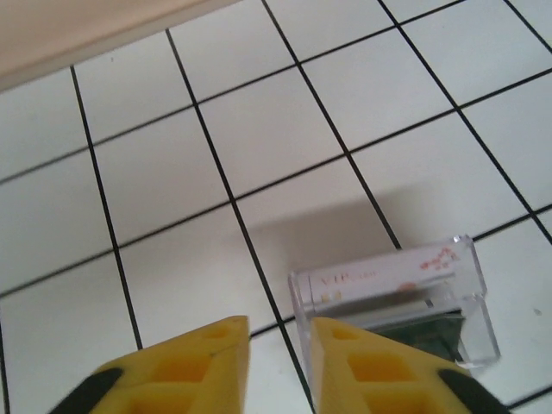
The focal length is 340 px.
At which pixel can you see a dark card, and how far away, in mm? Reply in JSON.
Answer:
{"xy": [427, 326], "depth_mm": 188}

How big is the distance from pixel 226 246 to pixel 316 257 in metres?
0.068

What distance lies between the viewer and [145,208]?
0.277 m

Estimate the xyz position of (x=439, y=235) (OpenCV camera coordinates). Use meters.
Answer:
(0.121, 0.019, 0.248)

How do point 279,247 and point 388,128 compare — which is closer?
point 279,247

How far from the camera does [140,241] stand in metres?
0.268

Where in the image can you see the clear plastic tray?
[397,297]

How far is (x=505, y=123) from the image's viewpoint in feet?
0.891

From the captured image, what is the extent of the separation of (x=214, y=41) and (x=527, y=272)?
324 mm

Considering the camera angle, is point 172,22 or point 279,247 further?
point 172,22

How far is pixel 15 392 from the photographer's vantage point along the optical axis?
240mm

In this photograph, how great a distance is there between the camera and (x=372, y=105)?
28.8 centimetres

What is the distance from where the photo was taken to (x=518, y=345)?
0.221m

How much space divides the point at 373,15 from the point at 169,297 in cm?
30.8

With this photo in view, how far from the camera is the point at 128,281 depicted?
259mm

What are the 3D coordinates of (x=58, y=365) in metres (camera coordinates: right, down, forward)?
(-0.156, 0.113, 0.244)

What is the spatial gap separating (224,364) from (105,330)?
8.79 inches

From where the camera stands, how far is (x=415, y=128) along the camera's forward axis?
0.278 meters
